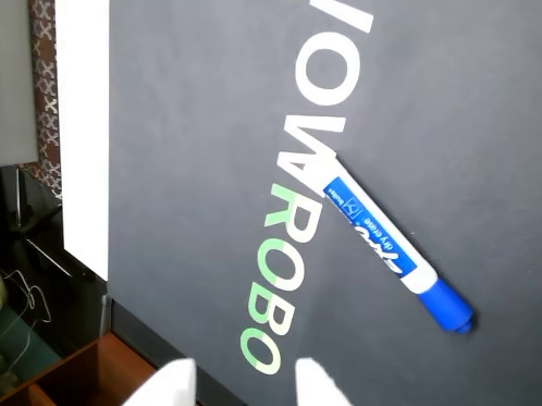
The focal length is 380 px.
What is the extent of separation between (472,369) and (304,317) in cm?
10.8

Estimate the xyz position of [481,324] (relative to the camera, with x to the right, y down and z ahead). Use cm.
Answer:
(11.3, 6.6, 20.4)

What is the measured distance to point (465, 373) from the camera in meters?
0.216

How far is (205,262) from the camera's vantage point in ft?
1.048

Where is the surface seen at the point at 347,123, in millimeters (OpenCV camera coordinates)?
(44, -46, 217)

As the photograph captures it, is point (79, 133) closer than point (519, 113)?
No

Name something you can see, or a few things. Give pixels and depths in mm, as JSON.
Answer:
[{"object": "dark mat", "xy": [493, 76], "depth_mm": 172}, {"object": "blue marker", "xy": [390, 250], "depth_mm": 204}]

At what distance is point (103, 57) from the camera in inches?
12.87

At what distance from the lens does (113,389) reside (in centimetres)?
190.3

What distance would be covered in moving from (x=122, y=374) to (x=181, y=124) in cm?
187.0

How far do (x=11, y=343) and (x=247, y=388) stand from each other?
2.591 metres

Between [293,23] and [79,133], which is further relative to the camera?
[79,133]

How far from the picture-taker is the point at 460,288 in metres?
0.205

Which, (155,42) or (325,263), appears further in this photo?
(155,42)

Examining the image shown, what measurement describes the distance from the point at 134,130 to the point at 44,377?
184.4 cm

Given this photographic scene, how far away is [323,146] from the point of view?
0.229 m

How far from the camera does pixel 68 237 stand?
0.448 metres

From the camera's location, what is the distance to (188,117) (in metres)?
0.288
